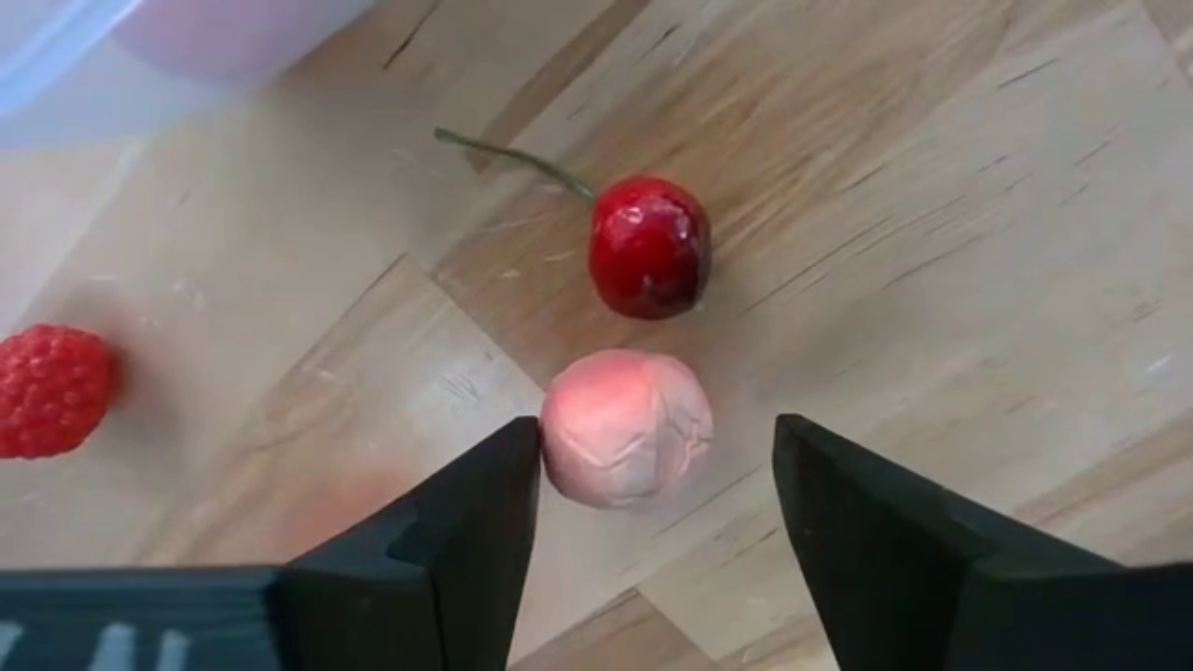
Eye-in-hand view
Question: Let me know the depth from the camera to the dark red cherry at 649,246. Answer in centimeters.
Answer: Maybe 9 cm.

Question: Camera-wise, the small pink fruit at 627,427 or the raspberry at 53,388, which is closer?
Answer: The small pink fruit, it seems.

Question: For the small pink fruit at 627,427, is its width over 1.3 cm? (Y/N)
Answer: Y

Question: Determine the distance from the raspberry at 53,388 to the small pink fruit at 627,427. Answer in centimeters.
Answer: About 11 cm, straight-line.

